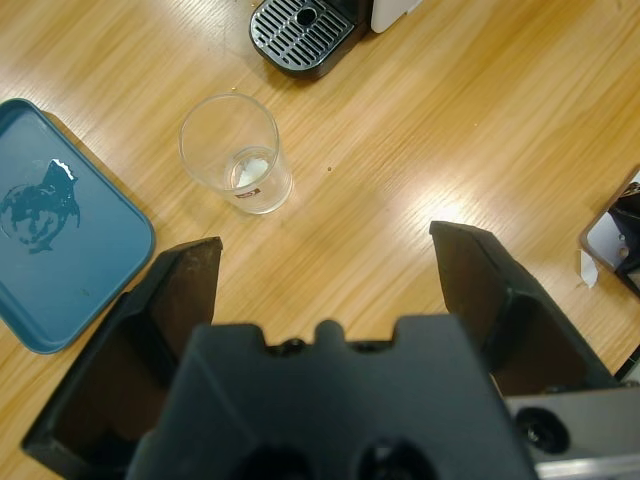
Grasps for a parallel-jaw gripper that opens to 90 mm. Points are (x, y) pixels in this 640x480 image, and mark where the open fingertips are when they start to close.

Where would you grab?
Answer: [[194, 189], [282, 120]]

